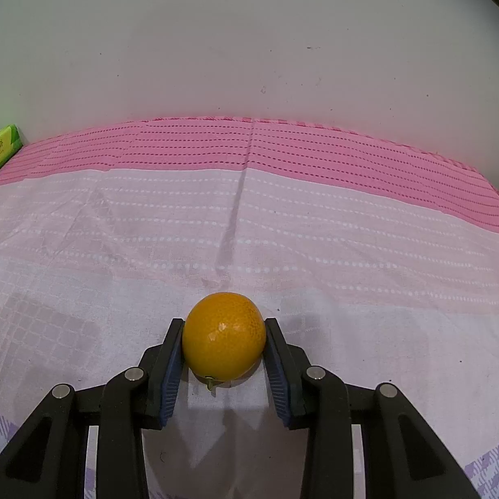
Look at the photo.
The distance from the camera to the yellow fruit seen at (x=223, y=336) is 9 centimetres.
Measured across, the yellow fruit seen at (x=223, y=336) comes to 3 centimetres.
